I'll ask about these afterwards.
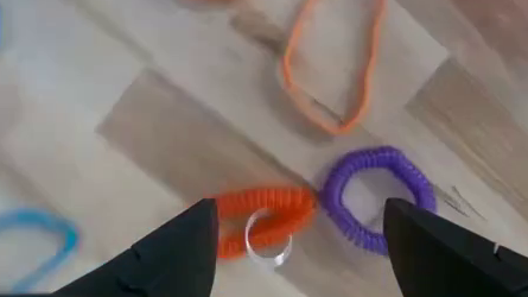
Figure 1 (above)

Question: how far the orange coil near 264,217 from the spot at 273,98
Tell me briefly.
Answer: Just about 5.5 cm.

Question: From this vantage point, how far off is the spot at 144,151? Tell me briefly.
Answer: 17.7 cm from the camera.

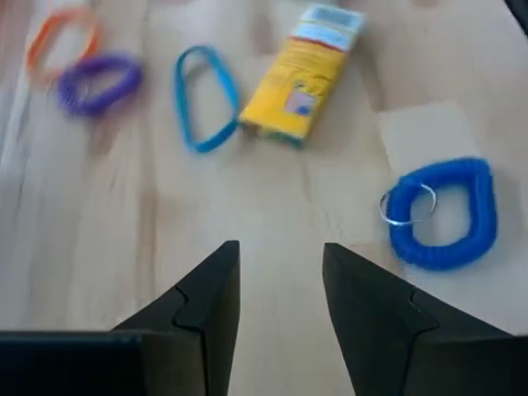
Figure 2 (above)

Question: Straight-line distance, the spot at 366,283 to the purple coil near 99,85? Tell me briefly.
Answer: It comes to 21.3 cm.

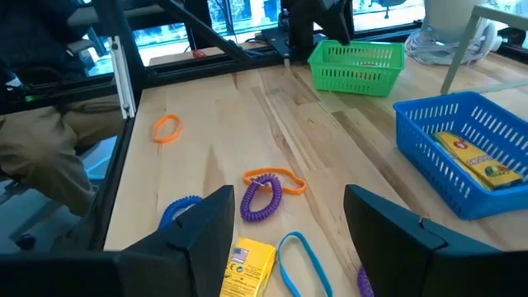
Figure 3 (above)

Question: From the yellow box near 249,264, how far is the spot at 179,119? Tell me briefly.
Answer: I'd say 28.8 cm.

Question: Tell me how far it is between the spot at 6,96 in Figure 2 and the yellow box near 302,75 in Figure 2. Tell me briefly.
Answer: Straight line: 19.8 cm.

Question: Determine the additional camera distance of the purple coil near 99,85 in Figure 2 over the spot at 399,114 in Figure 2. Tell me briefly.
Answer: by 3.0 cm

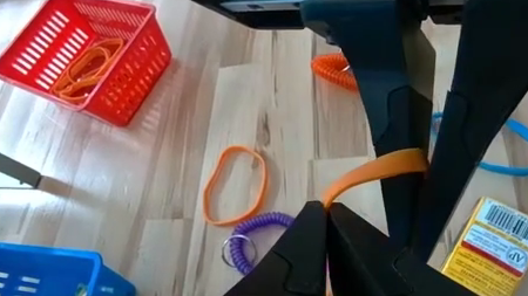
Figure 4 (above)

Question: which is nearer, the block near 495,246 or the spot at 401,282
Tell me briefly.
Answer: The spot at 401,282 is closest.

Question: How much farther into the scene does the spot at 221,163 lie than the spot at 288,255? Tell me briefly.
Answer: Depth difference is 23.5 cm.

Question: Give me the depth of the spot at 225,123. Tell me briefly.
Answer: I'd estimate 32.5 cm.

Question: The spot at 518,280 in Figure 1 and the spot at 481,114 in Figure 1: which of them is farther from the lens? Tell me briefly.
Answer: The spot at 481,114 in Figure 1 is further away.

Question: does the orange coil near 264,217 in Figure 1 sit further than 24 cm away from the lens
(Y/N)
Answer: N.

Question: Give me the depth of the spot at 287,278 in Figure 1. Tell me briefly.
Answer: Depth: 18.9 cm.

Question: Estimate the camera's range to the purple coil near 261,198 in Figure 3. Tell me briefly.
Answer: Around 30.4 cm.

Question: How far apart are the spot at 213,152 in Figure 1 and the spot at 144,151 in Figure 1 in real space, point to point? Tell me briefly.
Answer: approx 3.2 cm

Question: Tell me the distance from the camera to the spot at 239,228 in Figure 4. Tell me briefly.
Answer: About 26.6 cm from the camera.

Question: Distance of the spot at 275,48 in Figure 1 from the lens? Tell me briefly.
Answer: Around 17.2 cm.

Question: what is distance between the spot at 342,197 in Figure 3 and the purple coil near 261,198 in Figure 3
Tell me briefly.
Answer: About 9.0 cm apart.

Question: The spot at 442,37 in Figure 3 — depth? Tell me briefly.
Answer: I'd estimate 52.3 cm.

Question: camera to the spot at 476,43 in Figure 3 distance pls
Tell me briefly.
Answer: The depth is 49.0 cm.

